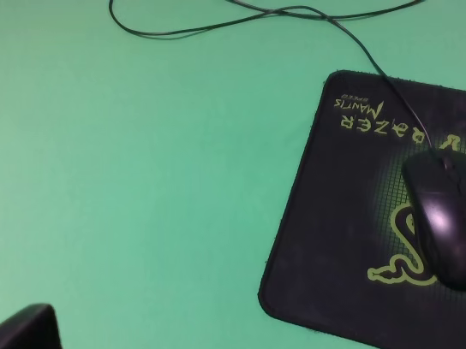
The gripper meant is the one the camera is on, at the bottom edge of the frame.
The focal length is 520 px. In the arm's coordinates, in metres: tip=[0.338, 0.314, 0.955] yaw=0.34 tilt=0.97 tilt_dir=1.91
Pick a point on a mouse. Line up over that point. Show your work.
Mouse: at (451, 218)
Spot straight below the gripper: below the image
Offset right in the image ≈ 0.132 m
Offset up in the image ≈ 0.145 m
Image right, in the arm's axes = (cos(yaw), sin(yaw)) = (cos(0.34), sin(0.34)) = (0.943, 0.333)
Image up, in the arm's axes = (-sin(yaw), cos(yaw)) = (-0.333, 0.943)
Move = offset right × image right + offset up × image up = 0.132 × (0.943, 0.333) + 0.145 × (-0.333, 0.943) = (0.076, 0.181) m
Goal = tip + move = (0.338, 0.314) + (0.076, 0.181) = (0.414, 0.495) m
Length of the move = √(0.076² + 0.181²) = 0.196 m
Lined up already (within 0.02 m)? 0.196 ≥ 0.02, so no
